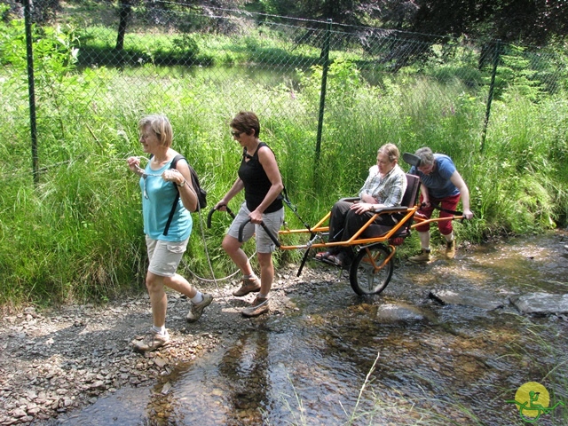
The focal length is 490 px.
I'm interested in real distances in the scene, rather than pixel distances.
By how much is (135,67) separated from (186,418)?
4.46 meters

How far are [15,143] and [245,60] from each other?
297 centimetres

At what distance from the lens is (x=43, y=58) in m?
5.06

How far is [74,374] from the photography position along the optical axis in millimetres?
3734

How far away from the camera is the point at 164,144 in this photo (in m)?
3.75

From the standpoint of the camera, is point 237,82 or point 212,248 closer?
point 212,248

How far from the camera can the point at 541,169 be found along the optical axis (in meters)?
8.73

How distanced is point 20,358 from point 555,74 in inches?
424

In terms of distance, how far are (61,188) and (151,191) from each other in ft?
5.93

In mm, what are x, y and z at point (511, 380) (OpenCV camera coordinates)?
(1856, 1364, 3975)

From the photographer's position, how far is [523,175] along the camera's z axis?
8.59 meters

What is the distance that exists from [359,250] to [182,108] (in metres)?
2.85

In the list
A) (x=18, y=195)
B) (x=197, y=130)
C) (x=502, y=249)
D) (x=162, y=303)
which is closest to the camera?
(x=162, y=303)

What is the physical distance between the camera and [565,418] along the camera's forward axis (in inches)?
105

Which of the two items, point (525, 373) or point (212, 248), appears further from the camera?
point (212, 248)

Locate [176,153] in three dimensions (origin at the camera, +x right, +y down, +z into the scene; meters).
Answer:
(-0.86, -0.47, 3.87)

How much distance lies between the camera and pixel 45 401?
3430mm

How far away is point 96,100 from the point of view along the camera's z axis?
5617mm

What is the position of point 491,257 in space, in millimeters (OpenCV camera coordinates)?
(2925, 633, 6883)

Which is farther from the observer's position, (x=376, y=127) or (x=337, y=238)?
(x=376, y=127)

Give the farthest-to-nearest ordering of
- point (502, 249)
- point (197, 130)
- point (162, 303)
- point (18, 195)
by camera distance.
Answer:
point (502, 249) → point (197, 130) → point (18, 195) → point (162, 303)

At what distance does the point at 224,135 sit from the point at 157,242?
2.61 metres

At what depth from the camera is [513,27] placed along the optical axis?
54.6 ft
